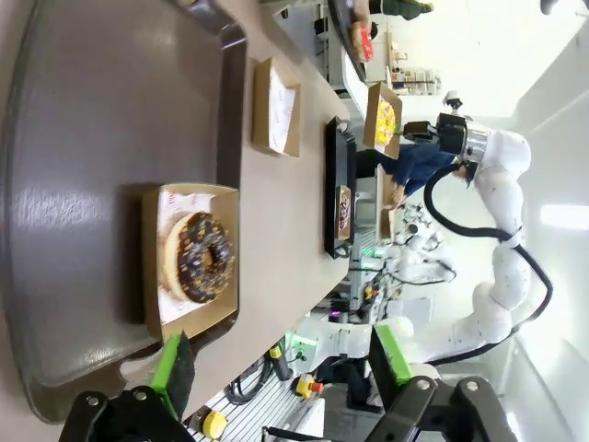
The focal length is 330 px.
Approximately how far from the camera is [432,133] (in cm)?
64.7

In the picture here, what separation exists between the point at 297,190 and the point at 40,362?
23.14 inches

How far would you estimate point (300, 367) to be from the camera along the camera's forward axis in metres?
1.081

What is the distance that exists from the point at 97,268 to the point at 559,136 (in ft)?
11.391

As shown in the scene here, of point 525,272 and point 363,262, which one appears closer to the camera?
point 525,272

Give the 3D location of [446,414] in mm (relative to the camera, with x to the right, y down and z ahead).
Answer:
(50, 59, 86)

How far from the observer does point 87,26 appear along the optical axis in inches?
7.98

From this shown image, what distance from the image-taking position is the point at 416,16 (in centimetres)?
376.1

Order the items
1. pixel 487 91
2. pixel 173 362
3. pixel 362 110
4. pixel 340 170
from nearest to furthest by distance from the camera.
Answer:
pixel 173 362 < pixel 340 170 < pixel 362 110 < pixel 487 91

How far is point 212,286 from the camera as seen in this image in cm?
33.5

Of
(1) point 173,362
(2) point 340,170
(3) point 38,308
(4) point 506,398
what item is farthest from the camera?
(4) point 506,398

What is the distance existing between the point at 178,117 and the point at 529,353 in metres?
3.932

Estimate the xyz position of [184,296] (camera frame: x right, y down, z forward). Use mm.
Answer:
(-103, 68, 314)

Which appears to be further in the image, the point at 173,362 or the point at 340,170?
the point at 340,170

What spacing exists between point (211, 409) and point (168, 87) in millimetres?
620

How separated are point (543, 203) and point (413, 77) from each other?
2544mm

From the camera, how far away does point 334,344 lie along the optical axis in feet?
3.390

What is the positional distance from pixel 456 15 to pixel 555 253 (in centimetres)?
335.6

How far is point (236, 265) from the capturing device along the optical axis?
1.324ft

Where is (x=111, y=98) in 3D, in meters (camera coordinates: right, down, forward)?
(-0.151, -0.110, 0.242)

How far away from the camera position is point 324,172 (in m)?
0.876

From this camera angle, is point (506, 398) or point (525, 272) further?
point (506, 398)

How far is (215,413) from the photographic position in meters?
0.612
